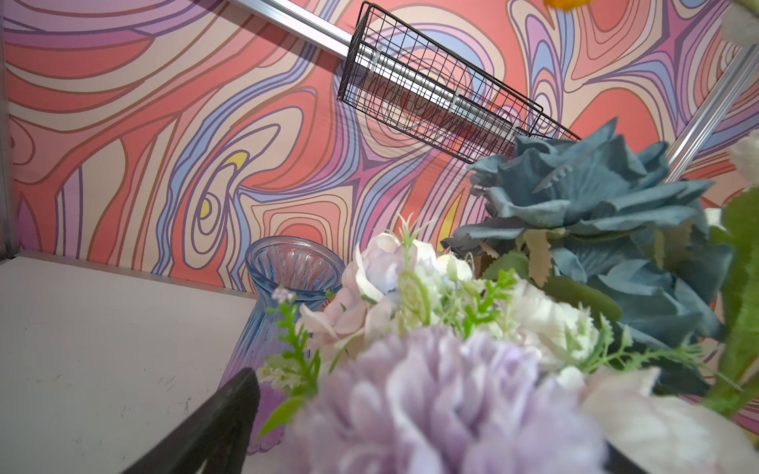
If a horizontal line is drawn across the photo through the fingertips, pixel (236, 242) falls above it.
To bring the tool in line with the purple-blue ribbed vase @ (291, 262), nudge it left.
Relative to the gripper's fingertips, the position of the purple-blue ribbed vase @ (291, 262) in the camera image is higher.
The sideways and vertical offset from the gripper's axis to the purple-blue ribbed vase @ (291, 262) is 0.101 metres to the left and 0.077 metres down.
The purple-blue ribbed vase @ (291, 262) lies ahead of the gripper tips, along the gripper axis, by 0.198 metres.
